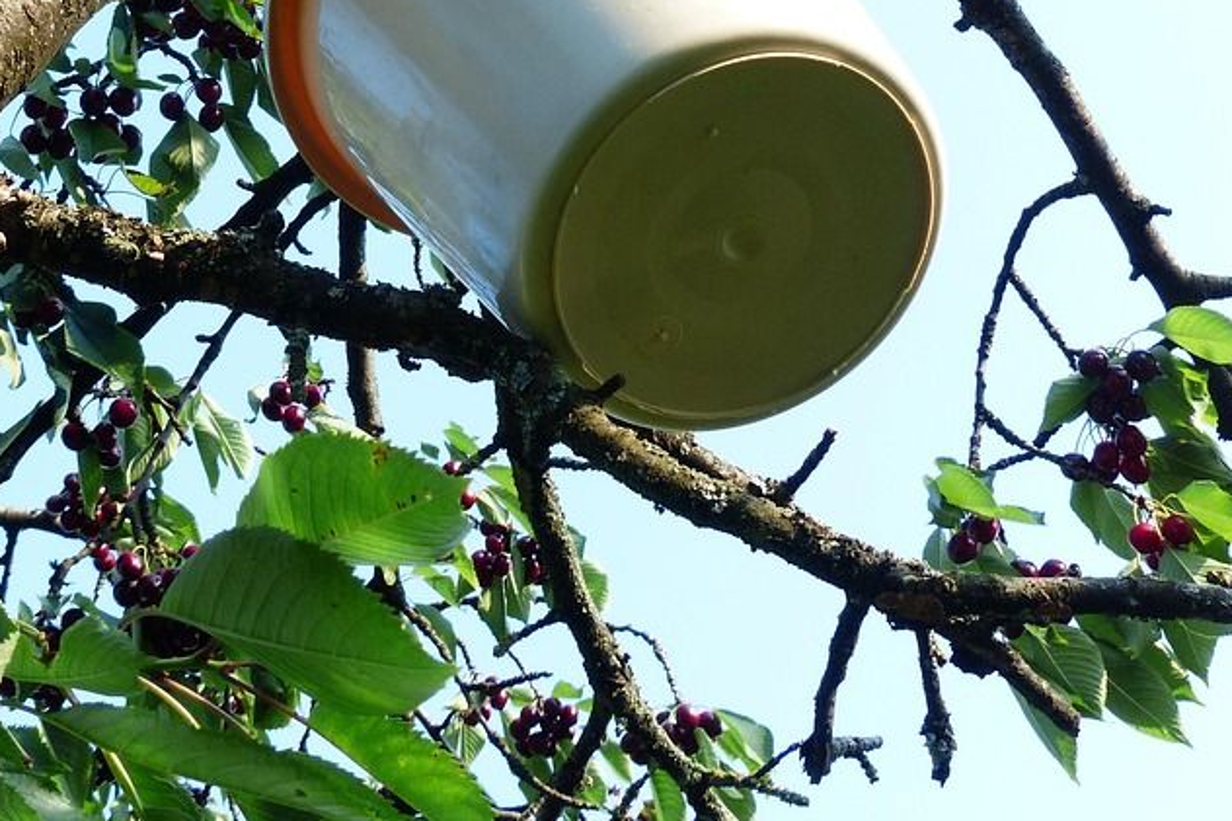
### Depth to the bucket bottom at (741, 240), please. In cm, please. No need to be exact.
130 centimeters

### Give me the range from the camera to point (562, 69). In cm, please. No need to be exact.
127 centimeters

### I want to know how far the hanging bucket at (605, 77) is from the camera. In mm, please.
1256 millimeters

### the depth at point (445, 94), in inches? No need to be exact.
52 inches

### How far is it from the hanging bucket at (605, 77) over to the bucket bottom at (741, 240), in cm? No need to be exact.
10 centimeters

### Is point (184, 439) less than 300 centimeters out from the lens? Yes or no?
yes

